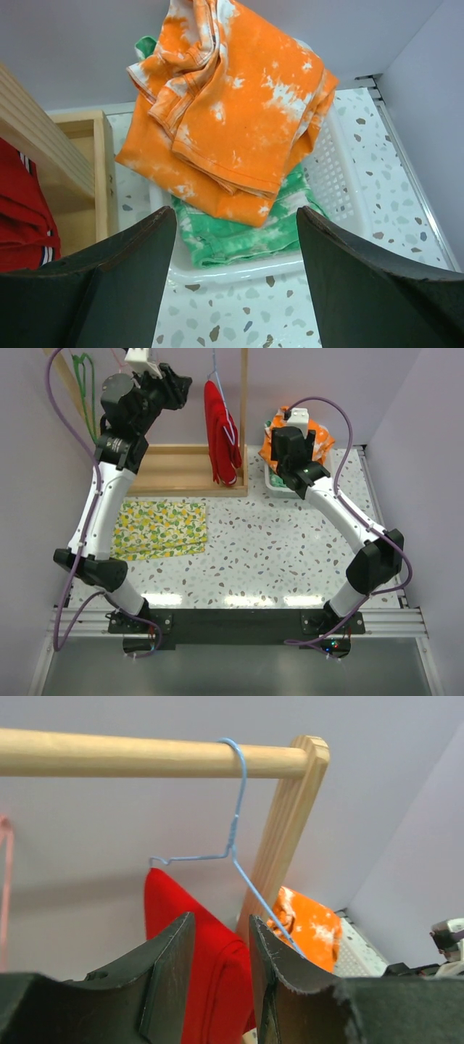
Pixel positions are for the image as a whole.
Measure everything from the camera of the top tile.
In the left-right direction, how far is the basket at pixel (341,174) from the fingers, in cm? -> 14.4 to the right
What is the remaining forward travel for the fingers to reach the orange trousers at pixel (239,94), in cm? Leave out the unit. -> 24.0
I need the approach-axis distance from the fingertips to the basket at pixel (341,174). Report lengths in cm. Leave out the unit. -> 17.5
